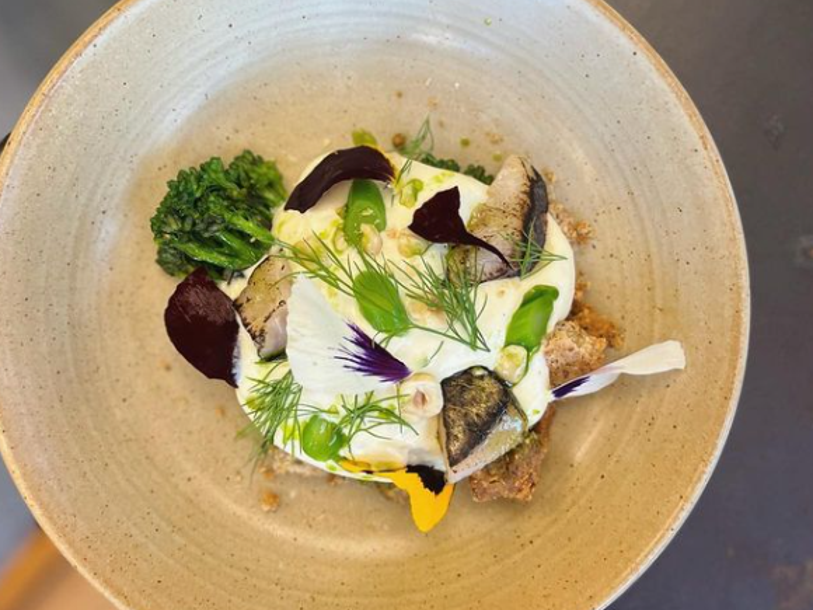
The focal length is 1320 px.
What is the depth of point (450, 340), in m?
0.391
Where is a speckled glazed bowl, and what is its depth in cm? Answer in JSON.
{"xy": [299, 98], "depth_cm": 42.2}
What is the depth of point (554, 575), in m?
0.389
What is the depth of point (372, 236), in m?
0.400
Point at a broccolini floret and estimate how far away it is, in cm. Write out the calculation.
Position in the image: (217, 216)
Edge pixels: (159, 264), (276, 167)
Span in pixels = √((276 - 159)² + (264 - 167)²) = 152 px
Physical span ≈ 4.7 cm
Distance from the camera = focal length · physical span / span in pixels = 1320 · 4.7 / 152 = 40.8 cm
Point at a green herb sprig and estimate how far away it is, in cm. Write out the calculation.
Position in the image: (393, 289)
Edge pixels: (281, 244), (477, 319)
Span in pixels = √((477 - 281)² + (319 - 244)²) = 210 px
Physical span ≈ 6.2 cm
Distance from the camera = focal length · physical span / span in pixels = 1320 · 6.2 / 210 = 39.0 cm
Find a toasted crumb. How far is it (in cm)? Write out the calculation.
Position in the image: (515, 469)
Edge pixels: (481, 502), (554, 410)
Span in pixels = √((554 - 481)² + (502 - 410)²) = 117 px
Physical span ≈ 3.5 cm
Distance from the camera = focal length · physical span / span in pixels = 1320 · 3.5 / 117 = 39.5 cm
